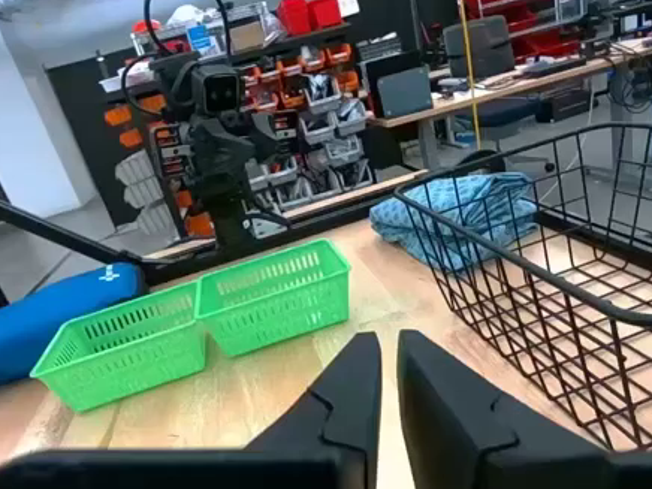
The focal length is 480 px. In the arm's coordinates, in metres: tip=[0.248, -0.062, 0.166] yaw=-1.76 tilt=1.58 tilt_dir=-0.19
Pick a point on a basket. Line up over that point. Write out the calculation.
Basket: at (123, 349)
Going straight down, the gripper lands: below the picture
Gap right in the picture ≈ -0.234 m
Gap up in the picture ≈ 0.276 m
Picture right, in the arm's axes = (cos(yaw), sin(yaw)) = (cos(-1.76), sin(-1.76)) = (-0.188, -0.982)
Picture up, in the arm's axes = (-sin(yaw), cos(yaw)) = (0.982, -0.188)
Move = gap right × picture right + gap up × picture up = -0.234 × (-0.188, -0.982) + 0.276 × (0.982, -0.188) = (0.315, 0.178) m
Target = tip + move = (0.248, -0.062) + (0.315, 0.178) = (0.563, 0.116) m
Distance to move = √(0.315² + 0.178²) = 0.362 m
Lined up to begin with (within 0.02 m)? 0.362 ≥ 0.02, so no
